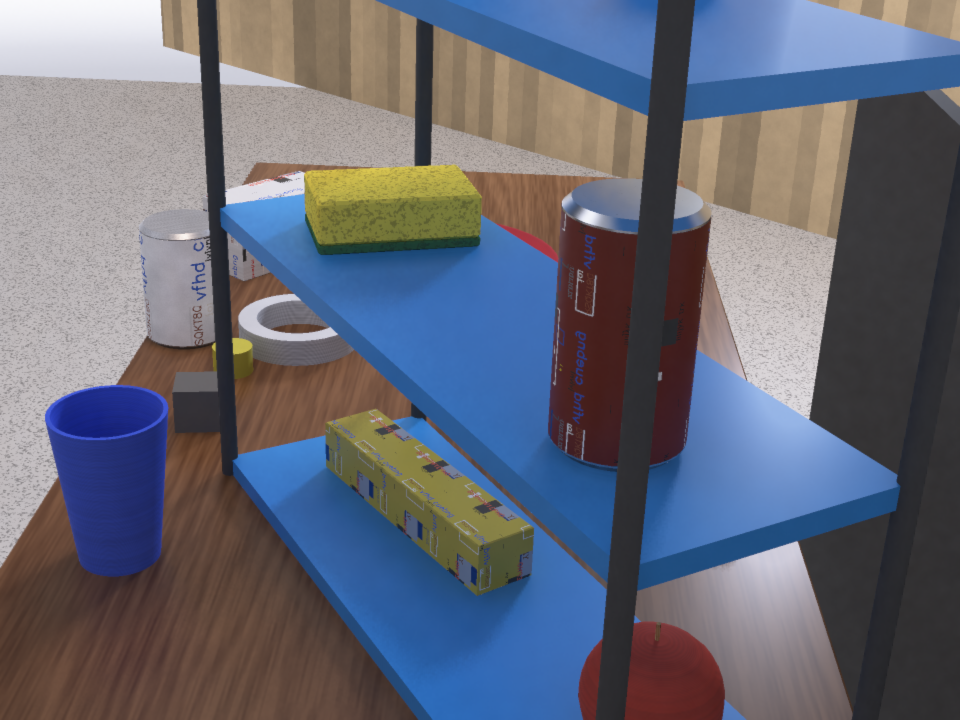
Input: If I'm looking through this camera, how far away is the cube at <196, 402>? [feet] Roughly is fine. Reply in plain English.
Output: Roughly 4 ft from the viewpoint.
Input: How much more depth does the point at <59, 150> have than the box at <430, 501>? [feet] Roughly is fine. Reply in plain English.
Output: 12 ft.
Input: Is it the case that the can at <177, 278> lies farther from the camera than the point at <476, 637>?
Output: Yes.
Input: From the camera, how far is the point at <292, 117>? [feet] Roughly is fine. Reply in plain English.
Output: The point at <292, 117> sits about 17 ft away.
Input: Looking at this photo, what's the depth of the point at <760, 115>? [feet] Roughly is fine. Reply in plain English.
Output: Its depth is about 14 ft.
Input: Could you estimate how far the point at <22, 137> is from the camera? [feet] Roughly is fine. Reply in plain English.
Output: The depth is 16 ft.
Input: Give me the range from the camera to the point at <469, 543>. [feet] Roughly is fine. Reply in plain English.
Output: About 3 ft from the camera.
